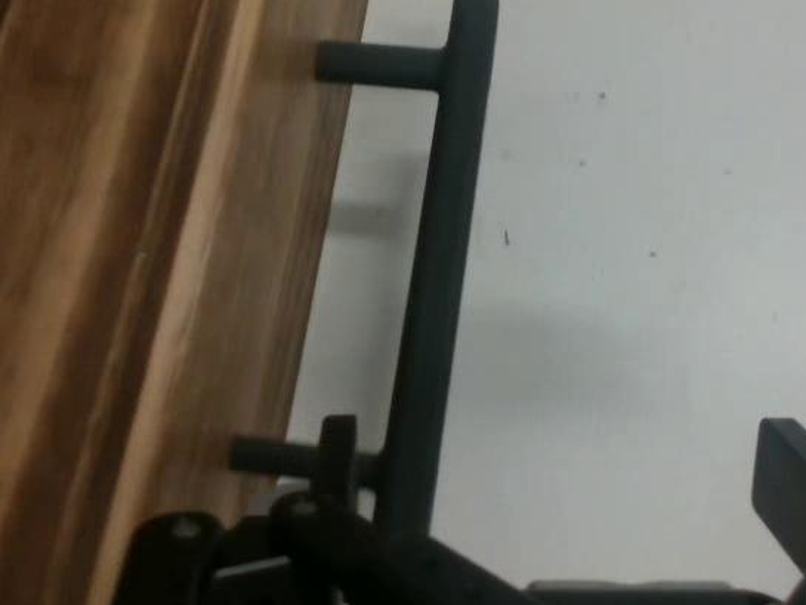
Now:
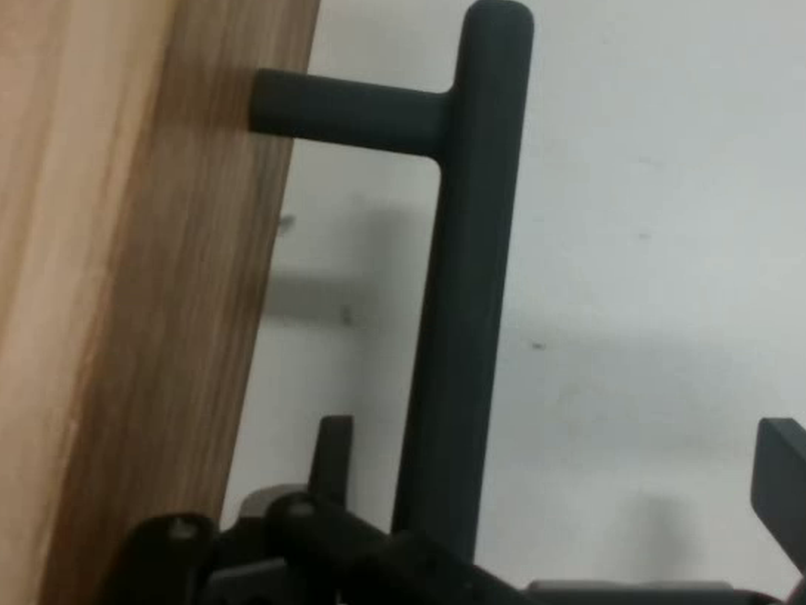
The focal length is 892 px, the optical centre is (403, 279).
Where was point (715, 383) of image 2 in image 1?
[797, 273]
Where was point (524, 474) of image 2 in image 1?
[651, 341]
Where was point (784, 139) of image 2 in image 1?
out of view
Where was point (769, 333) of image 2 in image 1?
out of view
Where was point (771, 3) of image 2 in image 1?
out of view
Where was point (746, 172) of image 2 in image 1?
out of view
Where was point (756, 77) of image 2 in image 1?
out of view
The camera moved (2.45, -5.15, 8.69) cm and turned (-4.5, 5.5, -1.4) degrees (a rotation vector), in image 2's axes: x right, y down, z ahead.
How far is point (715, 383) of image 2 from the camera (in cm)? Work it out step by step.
Same point in image 1: (797, 273)
Lens distortion: small
Without the rotation = (797, 273) rotated by (4.5, -5.5, 1.4) degrees = (700, 213)
Parallax in y = 213 - 383 = -170 px
Pixels from centre = 213 - 279 = -66 px
Depth = (focal length × move down - pixels from centre × move ahead) / parallax = (892 × (-5.15) - (-66) × 8.69) / (-170) = (-4593.8 - (-573.54)) / (-170) = -4020.26 / (-170) = 23.6 cm
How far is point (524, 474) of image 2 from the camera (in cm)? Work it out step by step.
Same point in image 1: (651, 341)
Lens distortion: small
Without the rotation = (651, 341) rotated by (4.5, -5.5, 1.4) degrees = (560, 275)
Parallax in y = 275 - 474 = -199 px
Pixels from centre = 275 - 279 = -4 px
Depth = (focal length × move down - pixels from centre × move ahead) / parallax = (892 × (-5.15) - (-4) × 8.69) / (-199) = (-4593.8 - (-34.76)) / (-199) = -4559.04 / (-199) = 22.9 cm
